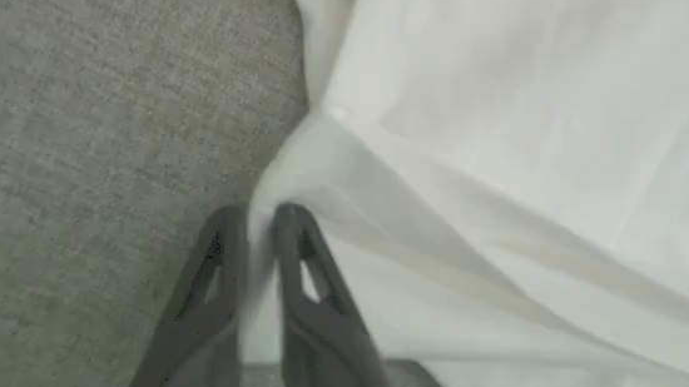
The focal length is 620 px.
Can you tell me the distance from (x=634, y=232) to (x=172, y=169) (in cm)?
11.7

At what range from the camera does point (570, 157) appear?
0.528 ft

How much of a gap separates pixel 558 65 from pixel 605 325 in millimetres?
64

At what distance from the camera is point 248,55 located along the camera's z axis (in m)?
0.135

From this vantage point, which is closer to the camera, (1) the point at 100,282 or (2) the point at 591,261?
(1) the point at 100,282

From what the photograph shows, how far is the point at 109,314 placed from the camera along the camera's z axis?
0.116 metres

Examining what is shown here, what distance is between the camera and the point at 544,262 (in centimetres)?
15.3

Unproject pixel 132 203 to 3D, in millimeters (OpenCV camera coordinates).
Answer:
(-43, 2, 121)

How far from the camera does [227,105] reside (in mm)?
131

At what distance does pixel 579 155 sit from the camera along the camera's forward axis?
16.2cm

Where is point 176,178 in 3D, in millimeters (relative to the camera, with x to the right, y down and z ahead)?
(-35, -3, 126)

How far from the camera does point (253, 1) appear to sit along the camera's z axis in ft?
0.450

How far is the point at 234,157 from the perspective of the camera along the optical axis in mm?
132

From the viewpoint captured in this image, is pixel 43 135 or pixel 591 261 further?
pixel 591 261

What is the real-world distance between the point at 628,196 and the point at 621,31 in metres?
0.044

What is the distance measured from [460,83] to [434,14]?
0.018 meters

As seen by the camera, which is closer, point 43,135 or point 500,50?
point 43,135

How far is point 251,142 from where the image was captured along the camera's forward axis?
0.133 metres

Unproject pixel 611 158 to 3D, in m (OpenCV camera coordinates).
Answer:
(0.066, -0.009, 0.167)

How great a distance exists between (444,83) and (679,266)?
3.17 inches
